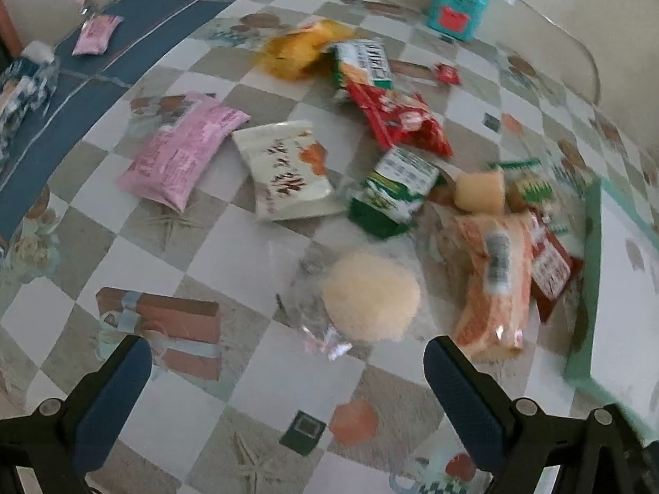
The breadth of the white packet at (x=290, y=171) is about 0.061 m.
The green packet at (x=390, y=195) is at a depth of 0.231 m.
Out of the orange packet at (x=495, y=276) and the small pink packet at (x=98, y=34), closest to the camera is the orange packet.
